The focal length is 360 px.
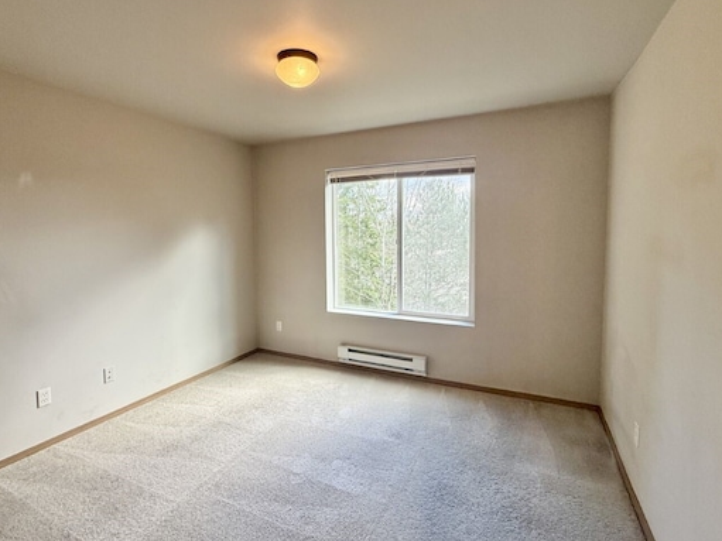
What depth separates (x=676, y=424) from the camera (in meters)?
1.45

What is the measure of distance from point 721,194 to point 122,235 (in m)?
3.48

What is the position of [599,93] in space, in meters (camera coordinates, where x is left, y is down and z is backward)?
(-1.73, -1.29, -2.60)

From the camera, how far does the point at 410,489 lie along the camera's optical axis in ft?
6.79

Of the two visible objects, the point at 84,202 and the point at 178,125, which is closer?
the point at 84,202

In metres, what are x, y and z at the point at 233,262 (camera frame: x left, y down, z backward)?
(1.39, -0.10, -3.96)

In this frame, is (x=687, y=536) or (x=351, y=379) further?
(x=351, y=379)

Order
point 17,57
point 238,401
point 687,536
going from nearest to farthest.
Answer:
point 687,536, point 17,57, point 238,401

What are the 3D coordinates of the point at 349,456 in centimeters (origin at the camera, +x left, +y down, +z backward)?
(7, 118, -236)

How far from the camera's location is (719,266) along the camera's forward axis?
3.82ft

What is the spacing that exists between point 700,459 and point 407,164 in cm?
277

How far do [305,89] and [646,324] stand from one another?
2441mm

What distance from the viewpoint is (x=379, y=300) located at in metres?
3.76

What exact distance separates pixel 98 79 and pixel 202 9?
125cm

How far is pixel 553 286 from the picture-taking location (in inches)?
116

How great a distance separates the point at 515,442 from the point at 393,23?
2.60 m

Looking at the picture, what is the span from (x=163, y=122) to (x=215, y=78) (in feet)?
3.81

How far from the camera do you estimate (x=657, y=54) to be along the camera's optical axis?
5.58ft

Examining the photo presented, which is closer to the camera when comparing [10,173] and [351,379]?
[10,173]

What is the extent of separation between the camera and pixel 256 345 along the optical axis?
14.3 ft

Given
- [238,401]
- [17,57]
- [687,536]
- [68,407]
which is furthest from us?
[238,401]

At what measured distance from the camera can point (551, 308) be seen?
117 inches

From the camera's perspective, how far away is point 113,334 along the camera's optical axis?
2831 millimetres
